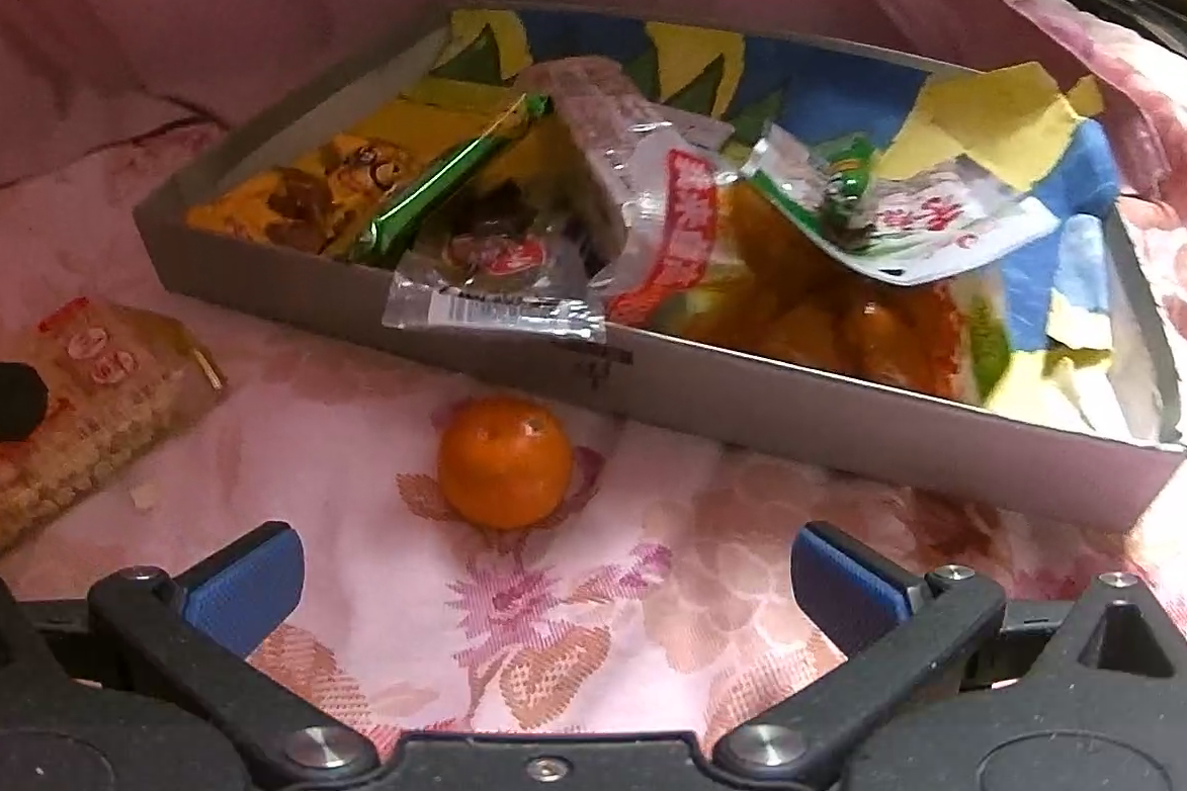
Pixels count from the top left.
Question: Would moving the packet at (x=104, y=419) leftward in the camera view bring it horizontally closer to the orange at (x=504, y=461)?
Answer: no

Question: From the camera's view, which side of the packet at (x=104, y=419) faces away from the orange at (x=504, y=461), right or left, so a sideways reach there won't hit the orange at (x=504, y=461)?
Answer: left

